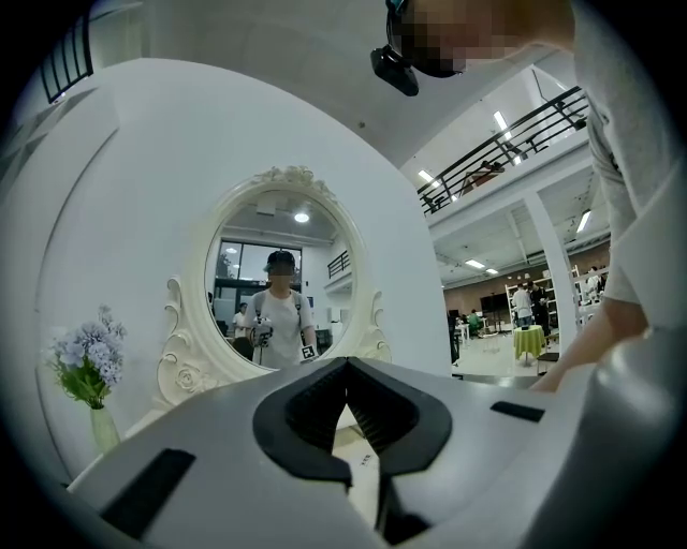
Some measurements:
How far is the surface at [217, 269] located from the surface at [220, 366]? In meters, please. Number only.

0.243

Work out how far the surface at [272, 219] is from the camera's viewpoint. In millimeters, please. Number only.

461

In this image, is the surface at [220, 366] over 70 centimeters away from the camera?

no

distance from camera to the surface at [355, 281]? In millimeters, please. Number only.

550

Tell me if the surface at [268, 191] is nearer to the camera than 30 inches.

yes

